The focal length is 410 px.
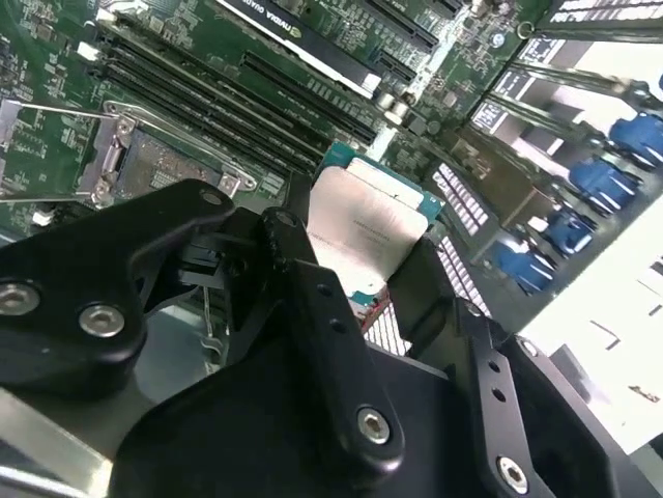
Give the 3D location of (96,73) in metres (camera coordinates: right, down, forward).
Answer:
(-0.132, -0.098, 0.229)

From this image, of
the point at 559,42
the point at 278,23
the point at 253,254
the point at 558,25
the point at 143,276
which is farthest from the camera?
the point at 559,42

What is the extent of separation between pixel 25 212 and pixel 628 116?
35.0cm

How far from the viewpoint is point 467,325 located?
10.8 centimetres

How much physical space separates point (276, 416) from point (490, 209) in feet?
0.49

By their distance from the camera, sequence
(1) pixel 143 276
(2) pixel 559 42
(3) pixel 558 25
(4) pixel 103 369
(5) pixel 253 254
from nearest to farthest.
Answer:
(4) pixel 103 369 → (1) pixel 143 276 → (5) pixel 253 254 → (3) pixel 558 25 → (2) pixel 559 42

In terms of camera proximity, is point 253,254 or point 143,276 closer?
point 143,276

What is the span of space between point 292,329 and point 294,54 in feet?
0.45

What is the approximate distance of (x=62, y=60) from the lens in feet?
0.78

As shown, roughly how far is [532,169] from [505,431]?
13.0 centimetres

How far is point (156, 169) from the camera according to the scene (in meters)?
0.27

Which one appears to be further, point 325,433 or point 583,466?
point 583,466

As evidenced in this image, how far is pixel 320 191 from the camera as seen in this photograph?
0.14 metres

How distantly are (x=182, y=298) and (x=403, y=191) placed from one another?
7.9 centimetres

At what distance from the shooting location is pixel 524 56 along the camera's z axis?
0.24m

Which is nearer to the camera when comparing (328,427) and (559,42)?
(328,427)

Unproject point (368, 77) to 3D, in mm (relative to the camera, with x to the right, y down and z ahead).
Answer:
(17, -75, 180)

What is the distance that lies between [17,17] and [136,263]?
245 mm

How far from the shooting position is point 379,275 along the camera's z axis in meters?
0.15

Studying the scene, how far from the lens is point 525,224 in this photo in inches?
6.62

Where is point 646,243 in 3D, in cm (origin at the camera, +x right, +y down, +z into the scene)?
(9.8, -0.1, 12.5)

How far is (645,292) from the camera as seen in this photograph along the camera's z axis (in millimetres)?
321

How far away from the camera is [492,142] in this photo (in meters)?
0.21
